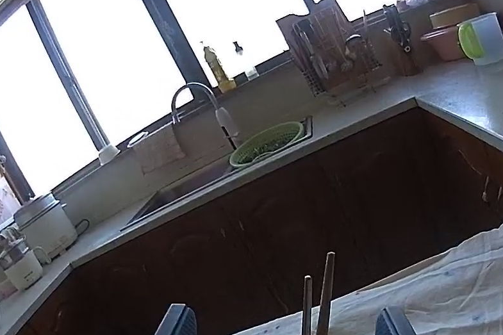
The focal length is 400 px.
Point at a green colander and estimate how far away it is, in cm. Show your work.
Position in the image: (257, 145)
Edges: (229, 161), (302, 125)
Span in the image = sqrt((302 - 229)^2 + (161 - 125)^2) = 81 px
Actual span: about 30.5 cm
Distance = focal length * actual span / span in the image = 400 * 30.5 / 81 = 150.6 cm
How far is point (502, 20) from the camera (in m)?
1.25
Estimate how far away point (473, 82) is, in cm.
94.5
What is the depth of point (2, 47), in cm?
179.7
